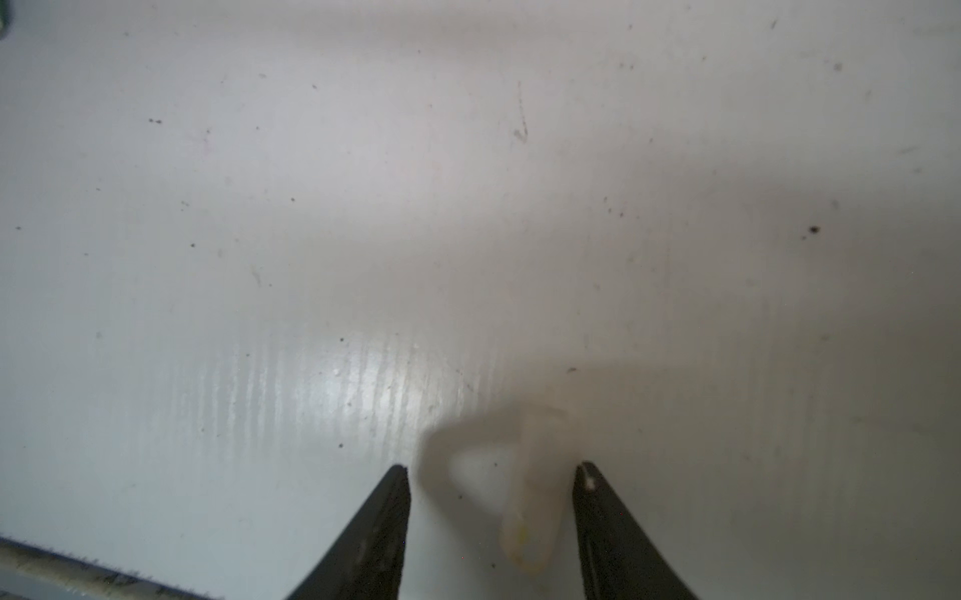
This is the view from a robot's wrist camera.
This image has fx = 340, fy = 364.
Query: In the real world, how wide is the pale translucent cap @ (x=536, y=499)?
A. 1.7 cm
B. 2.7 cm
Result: A
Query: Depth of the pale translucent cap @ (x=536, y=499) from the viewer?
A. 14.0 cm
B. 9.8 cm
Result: B
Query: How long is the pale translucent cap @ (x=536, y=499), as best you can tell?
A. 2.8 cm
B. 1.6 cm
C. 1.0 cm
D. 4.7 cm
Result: D
